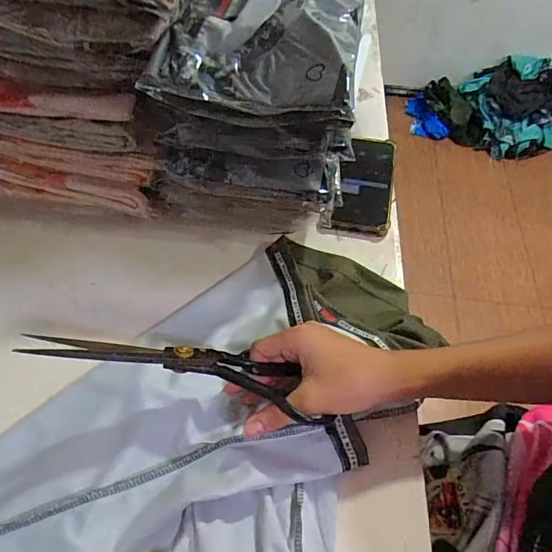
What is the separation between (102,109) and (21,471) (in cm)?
33.1

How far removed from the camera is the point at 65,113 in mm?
444

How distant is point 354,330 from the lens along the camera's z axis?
447 millimetres

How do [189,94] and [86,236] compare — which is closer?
[189,94]

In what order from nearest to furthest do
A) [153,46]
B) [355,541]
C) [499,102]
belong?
[355,541] → [153,46] → [499,102]

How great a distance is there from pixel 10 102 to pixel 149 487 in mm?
384

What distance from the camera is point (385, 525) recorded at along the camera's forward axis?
36.4 centimetres

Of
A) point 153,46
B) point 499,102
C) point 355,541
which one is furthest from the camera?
point 499,102

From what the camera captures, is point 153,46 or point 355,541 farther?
point 153,46

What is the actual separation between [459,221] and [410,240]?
0.215 m

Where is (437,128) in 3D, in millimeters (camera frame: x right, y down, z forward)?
(674, -620, 1888)

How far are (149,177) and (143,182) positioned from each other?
0.011 metres

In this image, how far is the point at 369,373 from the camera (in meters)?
0.355

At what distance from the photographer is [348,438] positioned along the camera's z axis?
38.4cm

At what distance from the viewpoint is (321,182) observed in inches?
18.17

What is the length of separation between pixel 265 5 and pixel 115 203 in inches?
10.33

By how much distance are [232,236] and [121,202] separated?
0.132 m

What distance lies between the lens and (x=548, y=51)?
5.858 ft

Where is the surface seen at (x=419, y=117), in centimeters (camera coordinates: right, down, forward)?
(63.9, -70.8, 201.6)

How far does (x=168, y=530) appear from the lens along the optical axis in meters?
0.352

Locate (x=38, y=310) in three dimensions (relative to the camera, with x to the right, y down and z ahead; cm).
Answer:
(-24.6, 3.6, 46.7)

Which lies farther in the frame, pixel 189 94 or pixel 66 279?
pixel 66 279

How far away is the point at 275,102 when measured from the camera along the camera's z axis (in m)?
0.391
